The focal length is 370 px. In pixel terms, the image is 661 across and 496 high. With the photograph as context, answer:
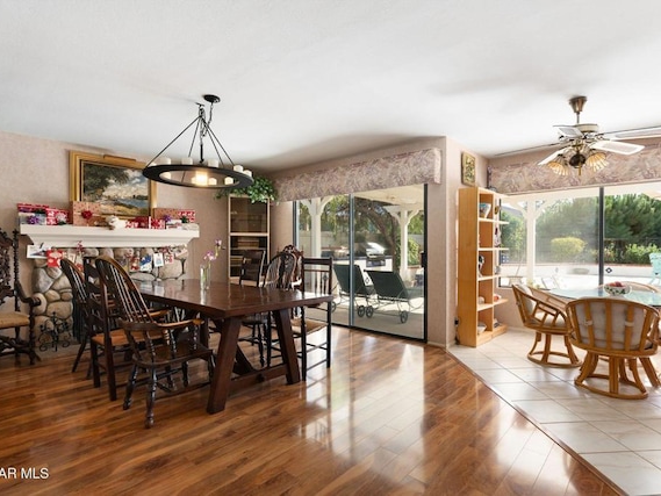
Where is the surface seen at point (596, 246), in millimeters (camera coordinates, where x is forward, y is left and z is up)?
(4721, -3451, 14)

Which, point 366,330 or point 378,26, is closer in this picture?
point 378,26

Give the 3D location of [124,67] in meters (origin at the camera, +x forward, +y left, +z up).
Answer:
(2.71, 1.50, 1.31)

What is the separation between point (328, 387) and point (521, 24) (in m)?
2.88

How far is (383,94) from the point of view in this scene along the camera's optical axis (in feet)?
10.3

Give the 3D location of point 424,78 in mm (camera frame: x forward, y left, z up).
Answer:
(2830, -726, 1307)

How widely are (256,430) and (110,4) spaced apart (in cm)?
262

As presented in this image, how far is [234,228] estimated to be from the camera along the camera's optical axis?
6245 millimetres

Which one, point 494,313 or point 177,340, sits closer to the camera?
point 177,340

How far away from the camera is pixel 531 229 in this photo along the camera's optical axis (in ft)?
17.2

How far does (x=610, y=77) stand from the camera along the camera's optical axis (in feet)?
9.03

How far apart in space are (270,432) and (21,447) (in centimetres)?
144

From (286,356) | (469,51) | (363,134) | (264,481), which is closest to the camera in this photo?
(264,481)

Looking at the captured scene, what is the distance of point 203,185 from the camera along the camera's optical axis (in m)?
3.23

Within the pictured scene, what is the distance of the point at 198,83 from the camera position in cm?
295

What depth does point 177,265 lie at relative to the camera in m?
5.50

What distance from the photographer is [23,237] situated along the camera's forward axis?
4.35 m

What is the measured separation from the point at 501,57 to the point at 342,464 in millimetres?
2765

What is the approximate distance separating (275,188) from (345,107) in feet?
9.84

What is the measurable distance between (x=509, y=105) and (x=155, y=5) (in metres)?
2.89

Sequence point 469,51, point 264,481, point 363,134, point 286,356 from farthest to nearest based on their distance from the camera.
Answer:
point 363,134
point 286,356
point 469,51
point 264,481

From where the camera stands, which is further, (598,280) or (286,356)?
(598,280)

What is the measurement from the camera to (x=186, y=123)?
3.91m
